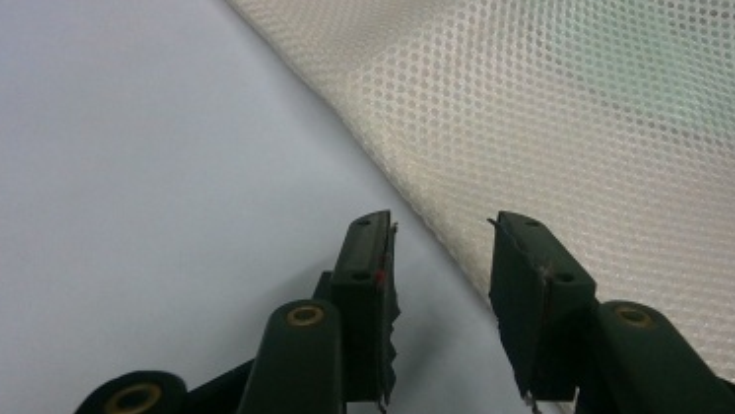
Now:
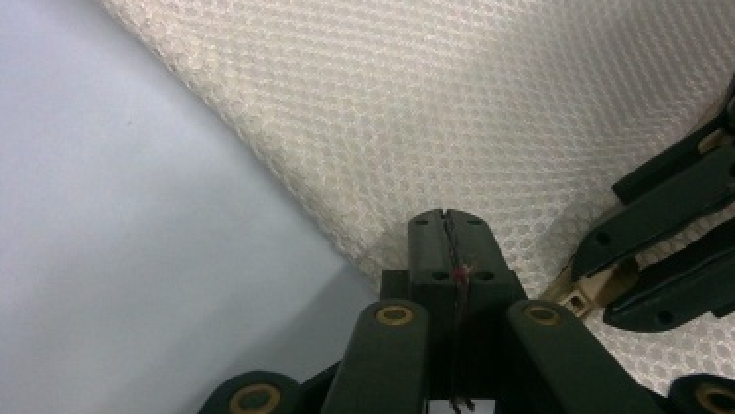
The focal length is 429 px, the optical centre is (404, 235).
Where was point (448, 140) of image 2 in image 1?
[625, 275]
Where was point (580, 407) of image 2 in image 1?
on the gripper
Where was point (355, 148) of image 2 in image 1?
hidden
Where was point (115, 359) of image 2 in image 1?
out of view
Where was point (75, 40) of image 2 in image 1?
[332, 155]
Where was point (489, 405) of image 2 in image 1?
on the gripper
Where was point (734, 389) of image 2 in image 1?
on the gripper
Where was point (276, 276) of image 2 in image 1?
[467, 370]
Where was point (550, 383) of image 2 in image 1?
on the gripper
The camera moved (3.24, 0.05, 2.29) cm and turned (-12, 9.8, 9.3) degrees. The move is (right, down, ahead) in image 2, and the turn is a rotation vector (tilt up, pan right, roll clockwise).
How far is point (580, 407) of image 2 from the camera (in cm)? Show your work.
In image 1: it moves with the camera, so can't triangulate
Estimated depth ≈ 5.1 cm
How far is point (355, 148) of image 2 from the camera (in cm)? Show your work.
In image 1: hidden, so can't triangulate
Estimated depth ≈ 10.3 cm
